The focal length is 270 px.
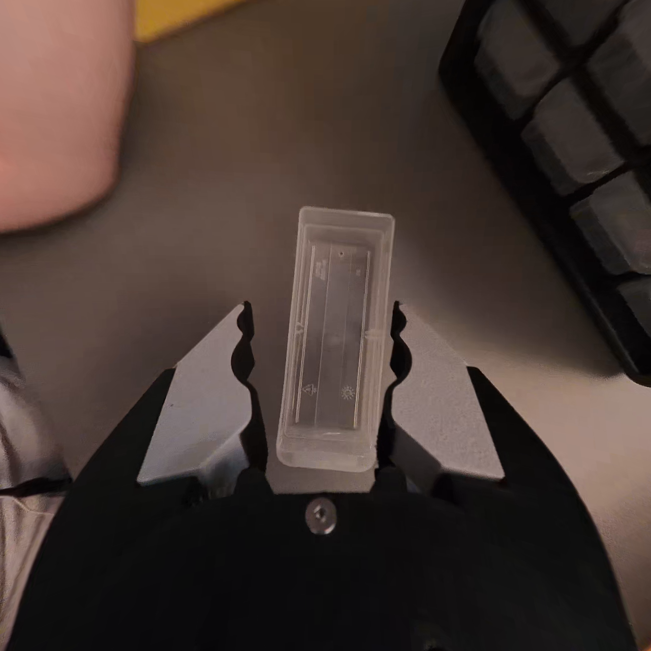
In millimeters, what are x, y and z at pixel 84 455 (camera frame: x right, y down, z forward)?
(-163, 88, 185)

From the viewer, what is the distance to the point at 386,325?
0.193 meters

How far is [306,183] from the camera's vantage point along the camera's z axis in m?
0.201

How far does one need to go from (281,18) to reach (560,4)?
0.608ft

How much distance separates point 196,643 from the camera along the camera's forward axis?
0.037 m

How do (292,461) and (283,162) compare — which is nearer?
(292,461)

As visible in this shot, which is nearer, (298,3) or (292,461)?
(292,461)

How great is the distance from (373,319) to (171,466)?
0.486ft

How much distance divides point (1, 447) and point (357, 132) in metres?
0.362

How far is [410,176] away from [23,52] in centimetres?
20.9

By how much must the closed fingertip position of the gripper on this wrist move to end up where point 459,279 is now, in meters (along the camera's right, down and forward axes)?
(0.099, -0.020, 0.045)

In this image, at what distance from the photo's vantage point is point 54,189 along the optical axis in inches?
6.29

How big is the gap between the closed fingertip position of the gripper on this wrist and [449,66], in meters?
0.191

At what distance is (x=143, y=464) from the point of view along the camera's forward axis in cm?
6.2

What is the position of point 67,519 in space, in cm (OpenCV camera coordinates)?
(-5.0, 3.8, 5.3)

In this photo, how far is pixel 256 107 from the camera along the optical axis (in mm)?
205

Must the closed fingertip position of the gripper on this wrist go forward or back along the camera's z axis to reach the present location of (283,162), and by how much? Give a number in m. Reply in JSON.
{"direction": "forward", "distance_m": 0.049}

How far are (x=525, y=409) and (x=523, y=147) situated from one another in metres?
0.179

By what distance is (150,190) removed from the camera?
19.9cm

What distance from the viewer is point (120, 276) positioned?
0.636 feet

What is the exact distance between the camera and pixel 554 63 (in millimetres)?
145

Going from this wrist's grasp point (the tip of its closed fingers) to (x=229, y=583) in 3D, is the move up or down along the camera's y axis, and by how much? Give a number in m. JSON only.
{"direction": "down", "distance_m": 0.053}

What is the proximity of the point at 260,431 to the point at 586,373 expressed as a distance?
235 millimetres

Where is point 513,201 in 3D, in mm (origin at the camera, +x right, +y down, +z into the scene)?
(139, -92, 202)

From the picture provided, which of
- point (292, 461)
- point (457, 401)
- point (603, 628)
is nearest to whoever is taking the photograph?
point (603, 628)

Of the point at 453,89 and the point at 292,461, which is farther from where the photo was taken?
the point at 453,89

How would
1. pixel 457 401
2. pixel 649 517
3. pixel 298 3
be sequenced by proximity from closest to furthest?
pixel 457 401, pixel 649 517, pixel 298 3
